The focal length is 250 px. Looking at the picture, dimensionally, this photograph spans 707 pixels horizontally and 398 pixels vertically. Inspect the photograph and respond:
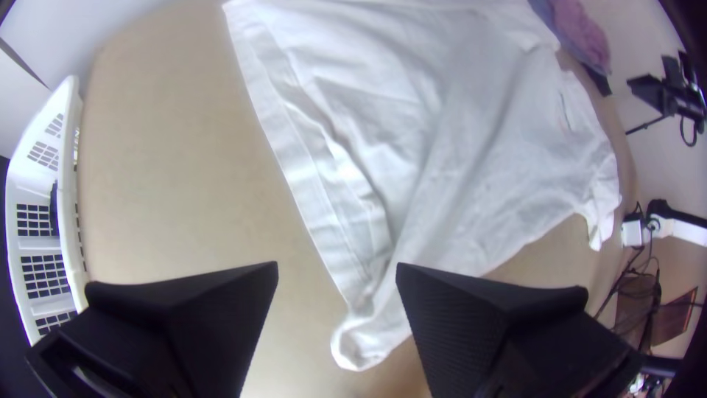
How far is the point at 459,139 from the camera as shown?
0.822ft

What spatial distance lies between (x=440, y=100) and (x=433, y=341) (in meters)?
0.261

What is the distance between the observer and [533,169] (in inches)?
10.12

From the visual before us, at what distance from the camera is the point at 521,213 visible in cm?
24.5

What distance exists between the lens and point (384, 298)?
8.68 inches

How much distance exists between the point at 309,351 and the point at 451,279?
189 mm

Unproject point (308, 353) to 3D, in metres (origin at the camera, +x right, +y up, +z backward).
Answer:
(-0.026, -0.140, -0.207)

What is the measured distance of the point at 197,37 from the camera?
0.797 ft

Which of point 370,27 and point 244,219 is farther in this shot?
point 370,27

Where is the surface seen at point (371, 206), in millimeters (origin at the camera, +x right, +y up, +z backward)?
(33, -2, -231)

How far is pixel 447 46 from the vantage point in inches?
10.71

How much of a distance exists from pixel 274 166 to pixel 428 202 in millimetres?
150

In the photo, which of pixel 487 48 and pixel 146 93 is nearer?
pixel 146 93

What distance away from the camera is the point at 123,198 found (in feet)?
0.684

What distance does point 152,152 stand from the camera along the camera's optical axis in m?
0.219

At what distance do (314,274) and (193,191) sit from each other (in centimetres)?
13.9

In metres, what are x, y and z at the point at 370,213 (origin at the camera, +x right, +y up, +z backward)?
(0.031, -0.009, -0.230)

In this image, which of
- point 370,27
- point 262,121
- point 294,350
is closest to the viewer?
point 294,350

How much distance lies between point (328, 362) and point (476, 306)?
0.203m

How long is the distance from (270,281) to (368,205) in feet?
0.483

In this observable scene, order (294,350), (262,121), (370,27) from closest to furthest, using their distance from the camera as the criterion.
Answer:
(294,350) < (262,121) < (370,27)

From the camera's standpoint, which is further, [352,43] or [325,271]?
[352,43]

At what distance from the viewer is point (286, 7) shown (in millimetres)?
260
